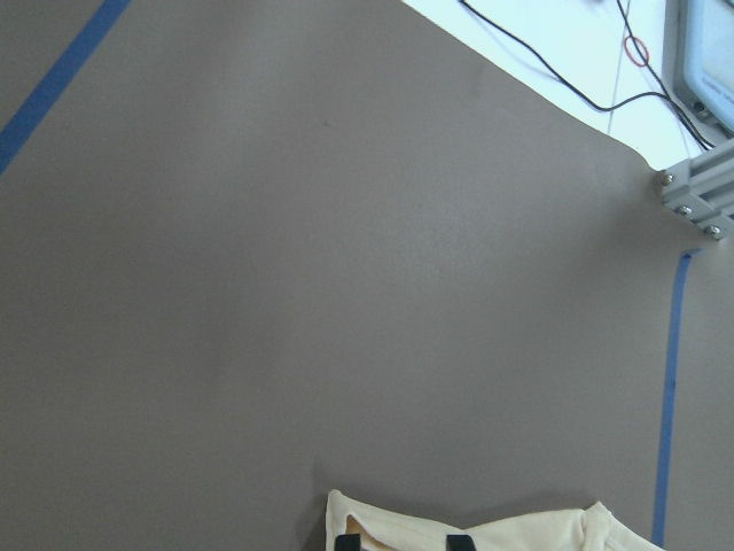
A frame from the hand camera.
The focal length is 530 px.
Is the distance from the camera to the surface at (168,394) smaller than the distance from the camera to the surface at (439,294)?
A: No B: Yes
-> B
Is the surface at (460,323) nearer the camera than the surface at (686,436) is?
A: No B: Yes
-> B
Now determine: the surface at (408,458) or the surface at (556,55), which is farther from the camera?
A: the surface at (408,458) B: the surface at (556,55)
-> B
